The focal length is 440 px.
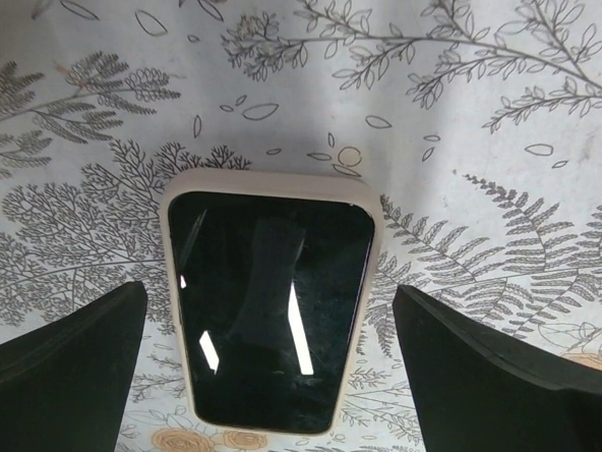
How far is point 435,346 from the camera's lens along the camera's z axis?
11.2 cm

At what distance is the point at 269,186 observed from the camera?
13.9cm

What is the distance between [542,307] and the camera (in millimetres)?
181

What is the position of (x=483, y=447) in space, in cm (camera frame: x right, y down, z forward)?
(3.6, 4.4, 8.7)

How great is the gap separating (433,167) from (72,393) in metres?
0.120

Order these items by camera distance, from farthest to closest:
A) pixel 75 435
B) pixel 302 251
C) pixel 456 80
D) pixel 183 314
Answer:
pixel 183 314, pixel 302 251, pixel 456 80, pixel 75 435

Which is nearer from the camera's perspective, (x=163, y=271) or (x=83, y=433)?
(x=83, y=433)

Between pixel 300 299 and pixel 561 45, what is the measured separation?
0.373ft

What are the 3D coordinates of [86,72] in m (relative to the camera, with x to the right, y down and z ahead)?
(-0.064, -0.046, 0.128)

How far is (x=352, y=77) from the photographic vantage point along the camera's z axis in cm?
12.7

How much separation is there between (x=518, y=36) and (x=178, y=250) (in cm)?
12.2

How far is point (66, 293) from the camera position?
0.610 feet

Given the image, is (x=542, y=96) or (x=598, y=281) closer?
(x=542, y=96)

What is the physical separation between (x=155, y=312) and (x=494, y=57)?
0.160 m

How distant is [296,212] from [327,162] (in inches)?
0.76

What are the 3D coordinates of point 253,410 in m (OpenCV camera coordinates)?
(-0.024, 0.092, 0.215)

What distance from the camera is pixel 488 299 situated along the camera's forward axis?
18.0 cm

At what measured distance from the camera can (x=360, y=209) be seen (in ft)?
0.459

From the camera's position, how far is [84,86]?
0.130 metres

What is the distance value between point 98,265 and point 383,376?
5.57 inches

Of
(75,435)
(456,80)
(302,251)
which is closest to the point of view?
(75,435)

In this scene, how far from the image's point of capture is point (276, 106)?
0.133 m

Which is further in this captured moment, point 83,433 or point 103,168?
point 103,168
